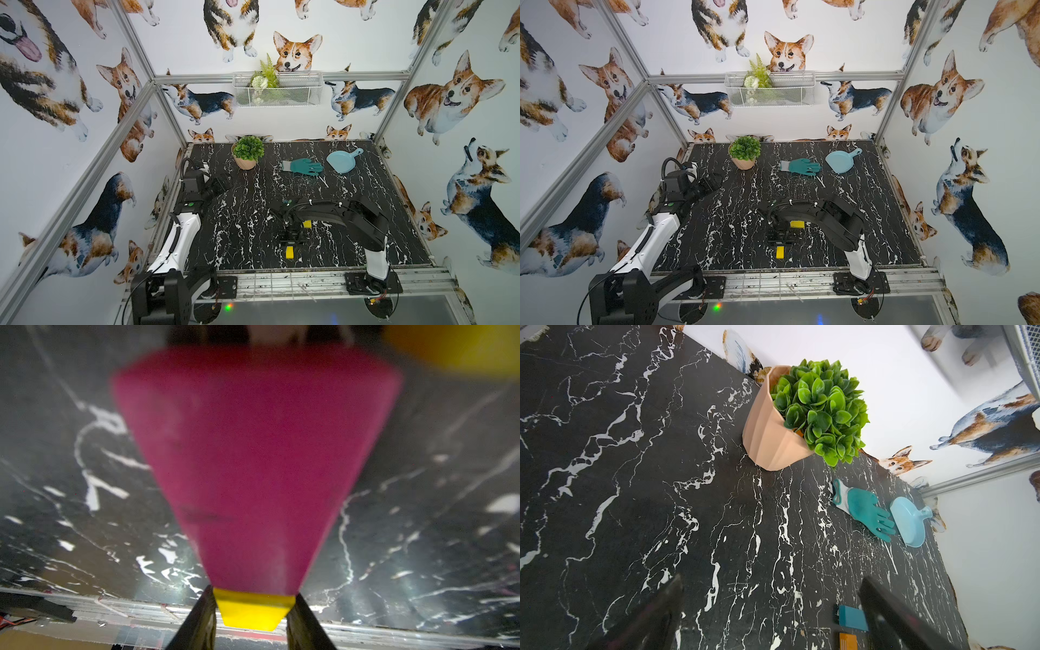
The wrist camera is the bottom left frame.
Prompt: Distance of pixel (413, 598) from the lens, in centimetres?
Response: 9.4

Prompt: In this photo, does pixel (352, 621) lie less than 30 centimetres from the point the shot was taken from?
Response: yes

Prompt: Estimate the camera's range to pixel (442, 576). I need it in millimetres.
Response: 74

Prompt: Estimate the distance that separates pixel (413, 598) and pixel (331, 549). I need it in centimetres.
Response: 6.9

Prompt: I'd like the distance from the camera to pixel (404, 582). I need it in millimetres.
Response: 82

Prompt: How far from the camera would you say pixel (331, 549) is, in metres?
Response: 0.067

